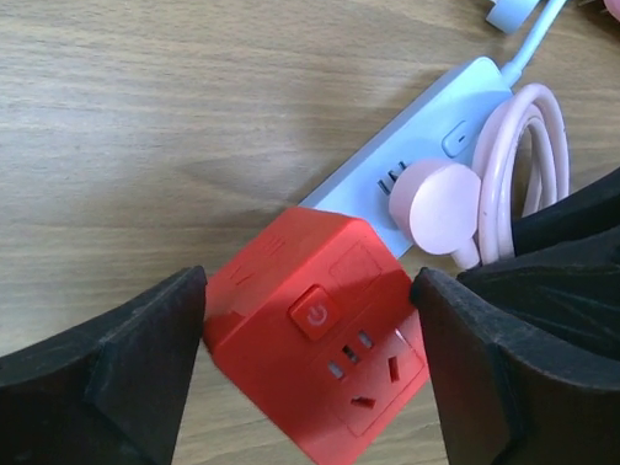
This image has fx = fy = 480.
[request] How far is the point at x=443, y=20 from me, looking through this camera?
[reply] 0.235 m
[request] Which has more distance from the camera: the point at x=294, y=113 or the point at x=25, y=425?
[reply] the point at x=294, y=113
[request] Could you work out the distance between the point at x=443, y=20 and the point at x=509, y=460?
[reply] 0.215 m
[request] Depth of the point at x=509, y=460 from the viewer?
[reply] 0.078 m
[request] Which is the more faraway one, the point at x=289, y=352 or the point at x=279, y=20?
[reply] the point at x=279, y=20
